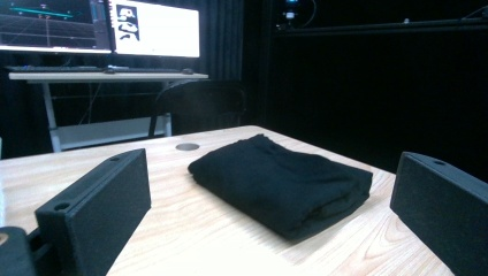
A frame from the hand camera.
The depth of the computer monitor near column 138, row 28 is 167.9 centimeters.
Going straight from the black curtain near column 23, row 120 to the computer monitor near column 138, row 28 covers 97.7 centimeters.
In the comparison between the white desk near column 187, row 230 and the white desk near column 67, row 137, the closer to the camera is the white desk near column 187, row 230.
